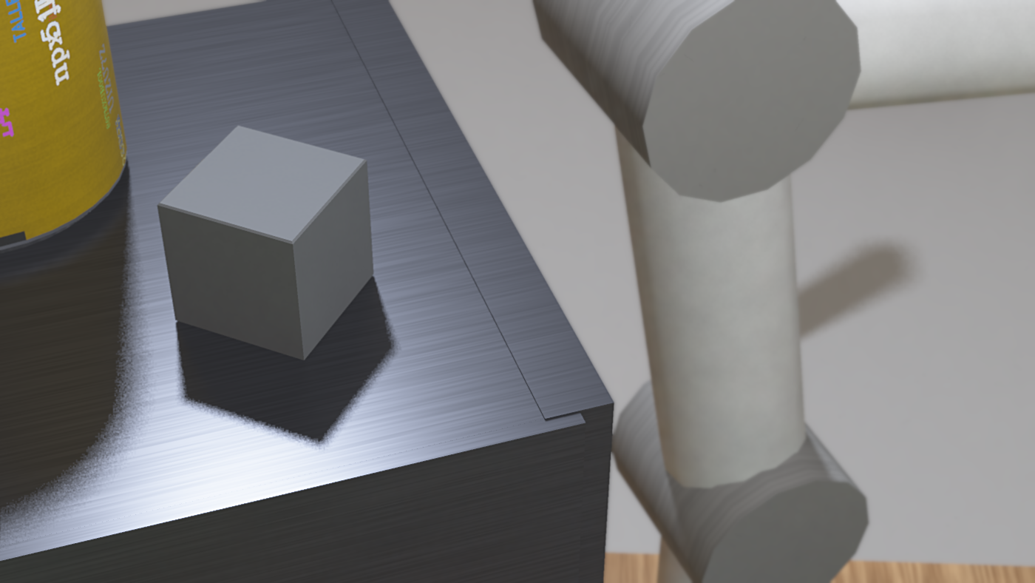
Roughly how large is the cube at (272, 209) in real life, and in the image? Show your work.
True size ≈ 4.7 cm
Endpoints: (238, 338), (291, 140)
Size in the image = √((291 − 238)² + (338 − 140)²) = 205 px
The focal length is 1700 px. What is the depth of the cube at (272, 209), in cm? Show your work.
Depth = focal length × true size ÷ size in the image = 1700 × 4.7 ÷ 205 = 39.0 cm
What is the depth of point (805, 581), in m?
0.785
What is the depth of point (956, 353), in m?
2.095
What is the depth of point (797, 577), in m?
0.780
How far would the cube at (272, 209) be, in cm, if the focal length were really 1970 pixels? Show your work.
Depth = focal length × true size ÷ size in the image = 1970 × 4.7 ÷ 205 = 45.2 cm
